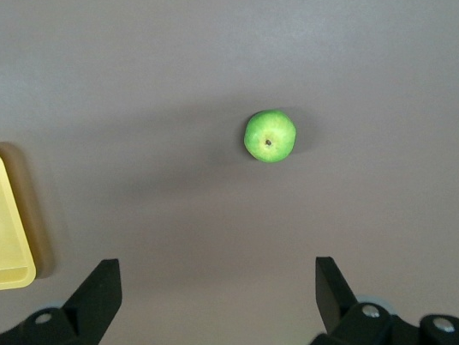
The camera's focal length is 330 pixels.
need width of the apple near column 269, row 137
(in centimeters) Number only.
7.4
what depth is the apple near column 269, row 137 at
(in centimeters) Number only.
47.8
